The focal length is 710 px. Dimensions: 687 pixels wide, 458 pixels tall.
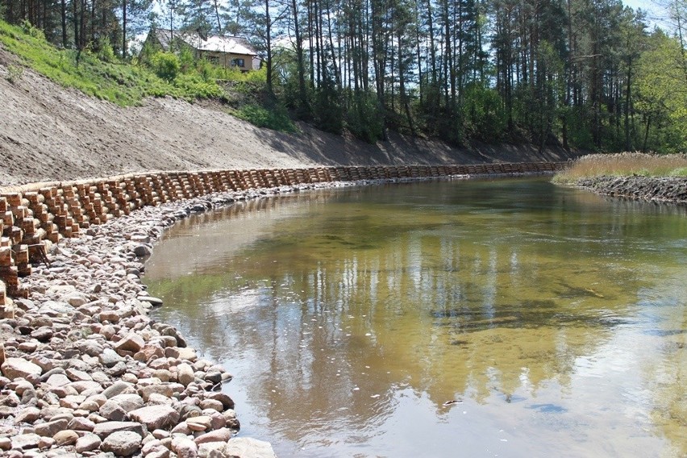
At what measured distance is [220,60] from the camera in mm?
62812

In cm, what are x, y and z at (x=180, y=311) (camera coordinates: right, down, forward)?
(-198, 100, 859)

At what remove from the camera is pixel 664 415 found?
5.25m

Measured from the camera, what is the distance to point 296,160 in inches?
1502

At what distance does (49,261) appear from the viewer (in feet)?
33.7

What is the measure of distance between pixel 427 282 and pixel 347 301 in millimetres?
1624

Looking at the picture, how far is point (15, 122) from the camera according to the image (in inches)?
794

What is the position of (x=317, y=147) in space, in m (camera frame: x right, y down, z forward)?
(-1.56, -4.81, 42.06)

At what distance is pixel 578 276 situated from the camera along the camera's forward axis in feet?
34.2

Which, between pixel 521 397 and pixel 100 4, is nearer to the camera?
pixel 521 397

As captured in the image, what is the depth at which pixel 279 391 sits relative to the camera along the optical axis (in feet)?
19.2

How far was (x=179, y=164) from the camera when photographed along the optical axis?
2797cm

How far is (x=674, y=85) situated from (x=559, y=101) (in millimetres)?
23746

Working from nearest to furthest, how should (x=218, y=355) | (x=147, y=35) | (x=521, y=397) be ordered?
1. (x=521, y=397)
2. (x=218, y=355)
3. (x=147, y=35)

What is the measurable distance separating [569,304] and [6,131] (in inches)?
638

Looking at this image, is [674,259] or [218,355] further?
[674,259]

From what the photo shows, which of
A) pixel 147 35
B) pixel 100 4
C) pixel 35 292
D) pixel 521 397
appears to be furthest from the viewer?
pixel 147 35

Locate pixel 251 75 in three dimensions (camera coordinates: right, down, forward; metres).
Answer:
(-6.41, -10.66, 49.12)

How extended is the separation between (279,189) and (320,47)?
2338cm

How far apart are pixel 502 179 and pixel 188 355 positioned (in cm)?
3755

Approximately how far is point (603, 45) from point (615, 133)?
8.75m

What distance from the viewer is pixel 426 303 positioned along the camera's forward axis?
8.82 meters

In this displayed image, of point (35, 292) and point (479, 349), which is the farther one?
point (35, 292)
